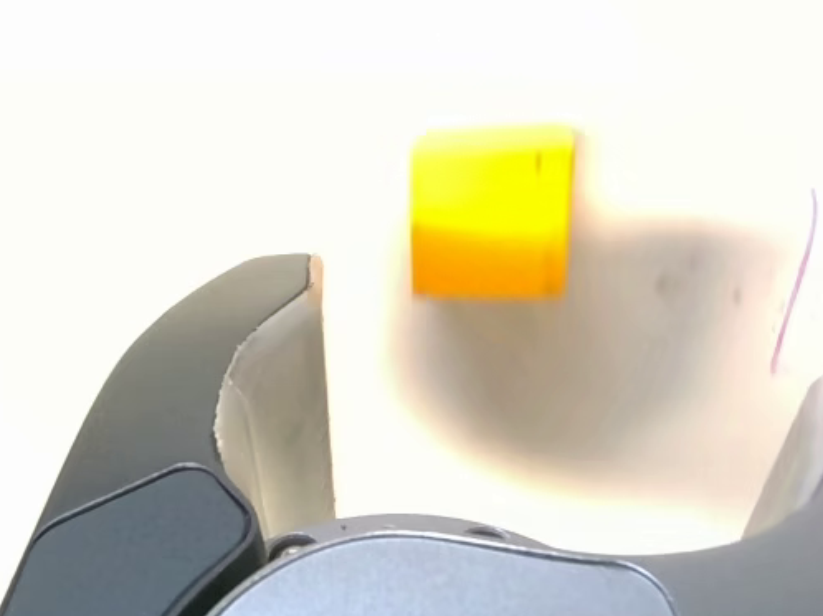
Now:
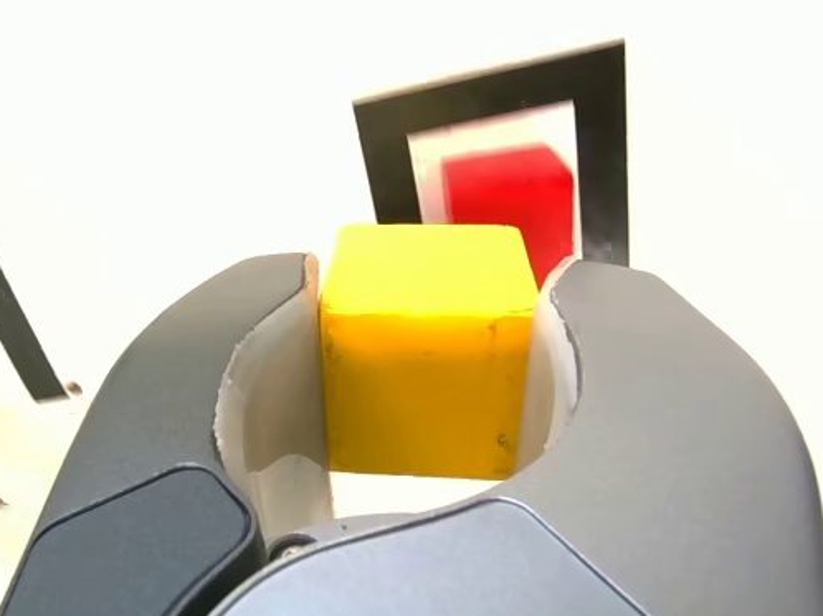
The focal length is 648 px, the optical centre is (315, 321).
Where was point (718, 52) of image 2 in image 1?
out of view
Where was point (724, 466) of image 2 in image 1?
out of view
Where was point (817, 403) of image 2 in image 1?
out of view
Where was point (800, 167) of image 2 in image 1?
out of view
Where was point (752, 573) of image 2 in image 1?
out of view
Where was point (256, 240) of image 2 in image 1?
out of view
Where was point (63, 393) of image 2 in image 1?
out of view
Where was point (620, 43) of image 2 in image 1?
out of view
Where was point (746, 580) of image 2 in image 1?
out of view
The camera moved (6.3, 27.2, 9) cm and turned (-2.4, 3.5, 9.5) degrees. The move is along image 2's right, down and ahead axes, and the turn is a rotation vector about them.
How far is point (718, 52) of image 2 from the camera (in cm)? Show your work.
Match in image 1: out of view, so can't triangulate
Depth ≈ 22.3 cm
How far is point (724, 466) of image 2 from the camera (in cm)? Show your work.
Match in image 1: out of view, so can't triangulate
Depth ≈ 6.4 cm
